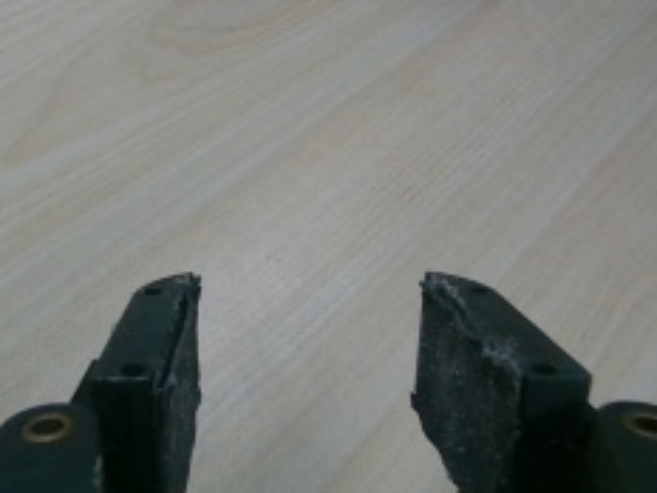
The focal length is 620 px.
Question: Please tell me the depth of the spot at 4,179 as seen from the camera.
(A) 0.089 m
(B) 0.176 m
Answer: (B) 0.176 m

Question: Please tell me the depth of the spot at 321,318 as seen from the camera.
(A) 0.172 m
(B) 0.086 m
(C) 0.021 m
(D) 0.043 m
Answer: (A) 0.172 m

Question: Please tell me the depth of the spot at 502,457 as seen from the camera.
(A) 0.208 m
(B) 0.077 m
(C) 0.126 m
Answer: (B) 0.077 m

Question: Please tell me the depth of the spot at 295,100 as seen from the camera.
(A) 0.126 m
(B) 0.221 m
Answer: (B) 0.221 m

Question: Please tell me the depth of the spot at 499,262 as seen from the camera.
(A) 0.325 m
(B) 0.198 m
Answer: (B) 0.198 m

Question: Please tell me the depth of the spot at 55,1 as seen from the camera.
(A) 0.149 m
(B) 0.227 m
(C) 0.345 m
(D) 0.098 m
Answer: (B) 0.227 m

